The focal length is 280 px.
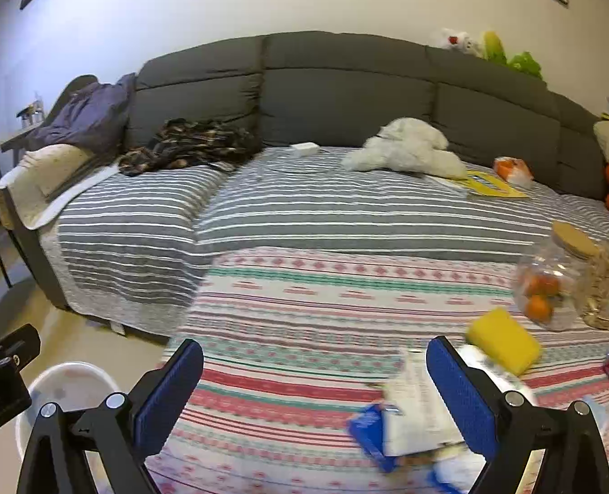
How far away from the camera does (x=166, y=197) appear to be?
0.496 m

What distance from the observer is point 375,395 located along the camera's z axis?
0.755 feet

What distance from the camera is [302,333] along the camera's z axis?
0.297m

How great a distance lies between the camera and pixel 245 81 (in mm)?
814

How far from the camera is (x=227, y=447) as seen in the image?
18.4cm

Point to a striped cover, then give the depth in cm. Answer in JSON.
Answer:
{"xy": [321, 201], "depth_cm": 46.1}

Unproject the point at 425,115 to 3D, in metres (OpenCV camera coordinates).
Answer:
(0.389, -0.437, 0.778)

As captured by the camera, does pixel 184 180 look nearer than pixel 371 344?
No

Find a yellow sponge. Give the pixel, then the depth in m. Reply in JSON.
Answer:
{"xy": [504, 341], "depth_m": 0.232}

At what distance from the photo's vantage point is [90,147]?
0.694 meters

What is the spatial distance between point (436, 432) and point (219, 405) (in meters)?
0.188

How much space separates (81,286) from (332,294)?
0.665 m

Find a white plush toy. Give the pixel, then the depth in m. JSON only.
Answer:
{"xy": [407, 147], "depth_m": 0.556}

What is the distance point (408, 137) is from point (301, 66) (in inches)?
19.30

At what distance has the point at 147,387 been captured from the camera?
0.237 feet

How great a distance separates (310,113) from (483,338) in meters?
0.791

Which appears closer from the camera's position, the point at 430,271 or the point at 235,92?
the point at 430,271

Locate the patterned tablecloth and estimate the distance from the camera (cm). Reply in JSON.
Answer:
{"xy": [303, 309], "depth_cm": 32.7}

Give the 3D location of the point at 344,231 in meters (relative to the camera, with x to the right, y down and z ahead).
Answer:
(0.061, -0.024, 0.430)

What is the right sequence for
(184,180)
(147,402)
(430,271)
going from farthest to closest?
(184,180) > (430,271) > (147,402)

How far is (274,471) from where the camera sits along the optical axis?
0.551ft
